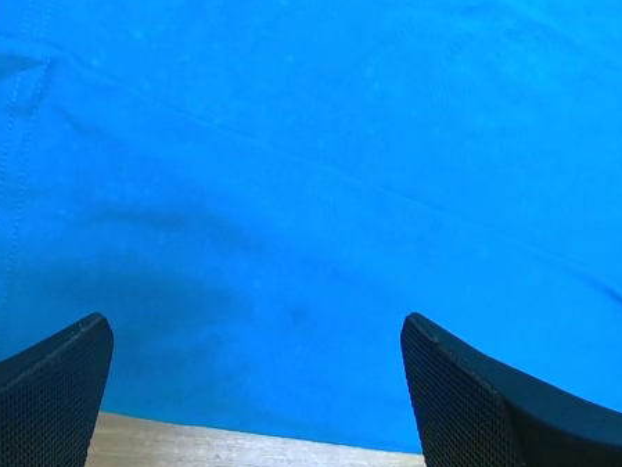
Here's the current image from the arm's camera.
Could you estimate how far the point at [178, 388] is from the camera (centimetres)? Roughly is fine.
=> Around 21 centimetres.
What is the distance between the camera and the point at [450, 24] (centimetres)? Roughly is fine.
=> Approximately 25 centimetres.
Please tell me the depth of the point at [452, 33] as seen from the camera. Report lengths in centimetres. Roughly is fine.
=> I'd say 25 centimetres.
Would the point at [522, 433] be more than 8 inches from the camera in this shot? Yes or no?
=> No.
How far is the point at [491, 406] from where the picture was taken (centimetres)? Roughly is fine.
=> The camera is 9 centimetres from the point at [491, 406].
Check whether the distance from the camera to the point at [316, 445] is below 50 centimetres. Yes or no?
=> Yes.
